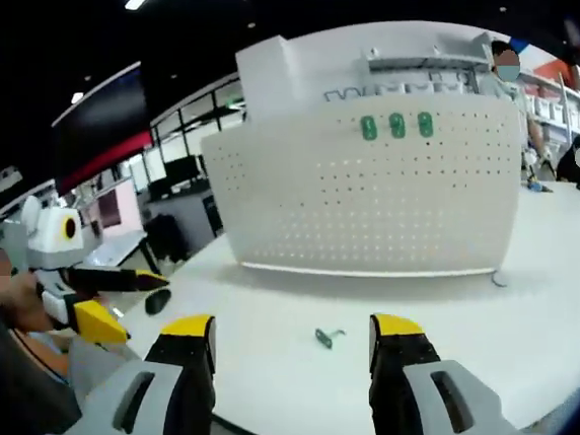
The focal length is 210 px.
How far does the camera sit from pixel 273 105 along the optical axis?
258.5 centimetres

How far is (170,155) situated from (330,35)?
14.105ft

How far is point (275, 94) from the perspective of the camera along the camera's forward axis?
98.87 inches

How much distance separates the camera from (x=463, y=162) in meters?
0.280

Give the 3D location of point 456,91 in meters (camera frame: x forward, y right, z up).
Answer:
(1.372, 1.657, 1.255)

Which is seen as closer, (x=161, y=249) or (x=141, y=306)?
(x=141, y=306)

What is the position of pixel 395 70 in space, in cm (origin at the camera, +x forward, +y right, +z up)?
(192.7, 128.3, 179.0)

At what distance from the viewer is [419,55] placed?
1429 mm

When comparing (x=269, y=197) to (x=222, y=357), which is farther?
(x=269, y=197)

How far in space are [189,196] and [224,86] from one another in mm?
2484

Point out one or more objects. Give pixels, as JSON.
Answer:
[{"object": "person", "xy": [512, 72]}]

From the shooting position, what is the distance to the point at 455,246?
13.47 inches

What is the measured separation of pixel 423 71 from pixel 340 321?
2896 mm

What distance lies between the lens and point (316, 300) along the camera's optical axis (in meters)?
0.420

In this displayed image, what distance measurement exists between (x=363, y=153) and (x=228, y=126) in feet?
12.999

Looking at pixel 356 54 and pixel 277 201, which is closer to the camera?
pixel 277 201

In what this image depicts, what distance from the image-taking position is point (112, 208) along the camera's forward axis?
2.304 feet

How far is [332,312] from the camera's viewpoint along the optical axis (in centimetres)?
37.9
